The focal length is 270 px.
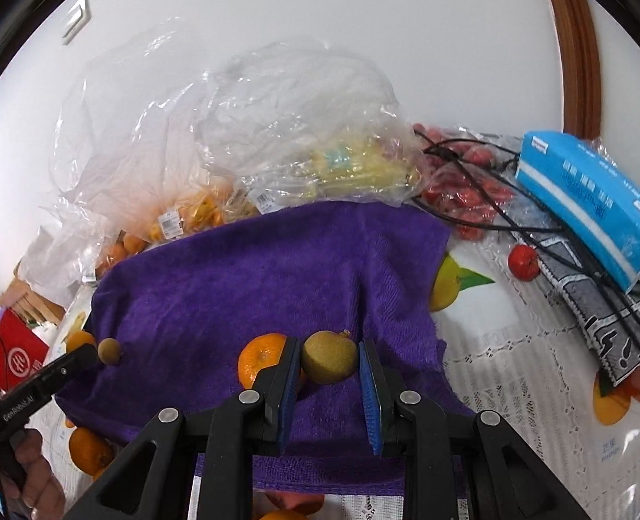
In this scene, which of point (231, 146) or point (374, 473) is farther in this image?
point (231, 146)

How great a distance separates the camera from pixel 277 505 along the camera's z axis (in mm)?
98

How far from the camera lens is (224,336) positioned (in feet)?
0.634

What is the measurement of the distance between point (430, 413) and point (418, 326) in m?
0.058

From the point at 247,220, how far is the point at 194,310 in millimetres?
98

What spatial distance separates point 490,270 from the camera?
171 millimetres

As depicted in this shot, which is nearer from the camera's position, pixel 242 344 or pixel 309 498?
pixel 309 498

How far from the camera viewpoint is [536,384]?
0.103 m

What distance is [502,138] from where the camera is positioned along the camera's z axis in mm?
262

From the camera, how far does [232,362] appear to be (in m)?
0.173

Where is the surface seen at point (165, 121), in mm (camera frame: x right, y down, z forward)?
(-141, -129, 190)

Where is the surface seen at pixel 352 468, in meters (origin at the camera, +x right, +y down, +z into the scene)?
(0.012, 0.081, 0.081)

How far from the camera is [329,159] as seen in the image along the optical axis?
21.4cm

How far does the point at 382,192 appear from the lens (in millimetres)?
205

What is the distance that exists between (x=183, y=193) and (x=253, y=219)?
0.130m

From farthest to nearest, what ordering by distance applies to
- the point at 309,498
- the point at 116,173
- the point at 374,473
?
the point at 116,173, the point at 309,498, the point at 374,473

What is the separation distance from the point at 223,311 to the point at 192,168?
0.178 meters

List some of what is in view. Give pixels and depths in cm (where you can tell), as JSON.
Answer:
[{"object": "small orange", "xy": [259, 360], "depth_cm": 13.5}, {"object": "blue box", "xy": [593, 200]}, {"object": "red fruit", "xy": [523, 261], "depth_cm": 15.2}, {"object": "small yellow-green fruit", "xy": [328, 357], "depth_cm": 10.4}, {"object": "towel", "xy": [246, 287], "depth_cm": 22.7}]
